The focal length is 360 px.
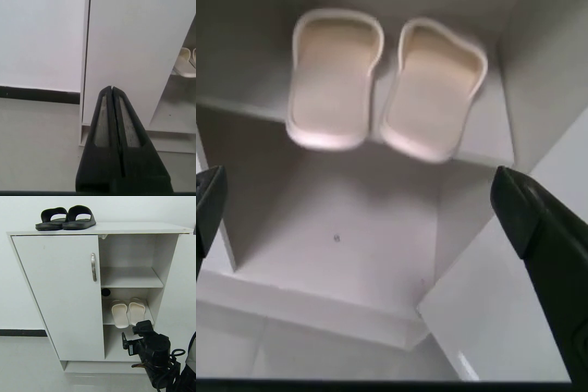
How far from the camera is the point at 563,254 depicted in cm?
9.2

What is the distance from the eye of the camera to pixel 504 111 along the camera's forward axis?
0.273 metres

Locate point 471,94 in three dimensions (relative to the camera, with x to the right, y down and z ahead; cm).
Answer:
(5.4, -7.1, 25.8)

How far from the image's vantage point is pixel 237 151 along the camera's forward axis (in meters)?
0.400

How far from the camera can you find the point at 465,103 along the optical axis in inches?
9.96

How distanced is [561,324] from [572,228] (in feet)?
0.078

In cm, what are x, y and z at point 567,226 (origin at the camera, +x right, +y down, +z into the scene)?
(4.3, 0.8, 9.6)

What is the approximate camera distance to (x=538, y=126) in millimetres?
245

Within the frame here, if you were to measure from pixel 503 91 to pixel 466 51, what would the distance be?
50 mm

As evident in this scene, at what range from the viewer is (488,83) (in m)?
0.287

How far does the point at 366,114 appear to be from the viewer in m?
0.224

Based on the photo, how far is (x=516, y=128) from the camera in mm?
259

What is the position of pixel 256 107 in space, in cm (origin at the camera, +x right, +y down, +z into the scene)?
(-9.1, -5.9, 22.6)

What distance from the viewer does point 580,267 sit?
8.7 cm
